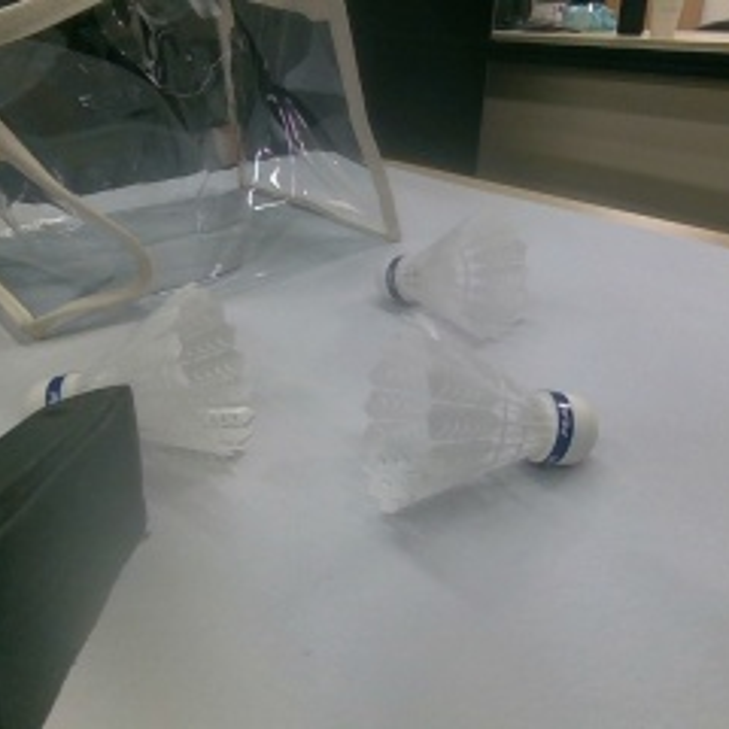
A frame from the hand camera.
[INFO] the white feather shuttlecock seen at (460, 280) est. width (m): 0.06
